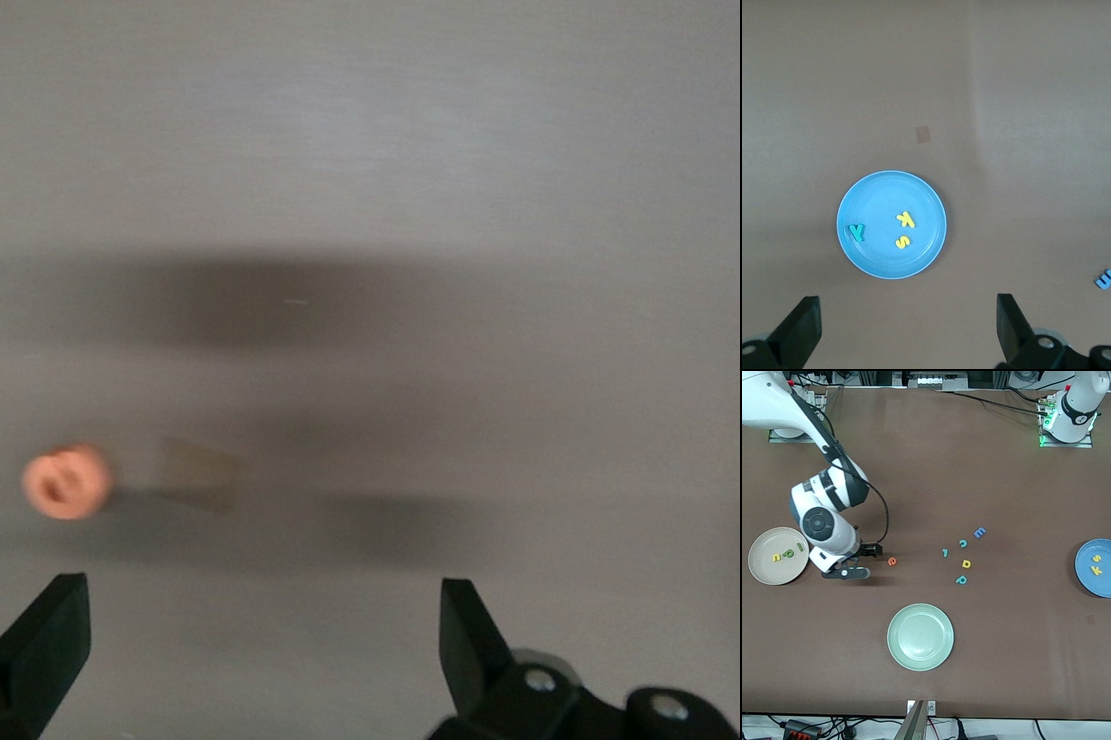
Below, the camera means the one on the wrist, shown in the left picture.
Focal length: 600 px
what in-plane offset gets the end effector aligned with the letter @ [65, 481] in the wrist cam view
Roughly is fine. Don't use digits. left by seven centimetres; up by two centimetres
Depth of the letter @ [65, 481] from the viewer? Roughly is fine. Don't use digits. twenty-one centimetres
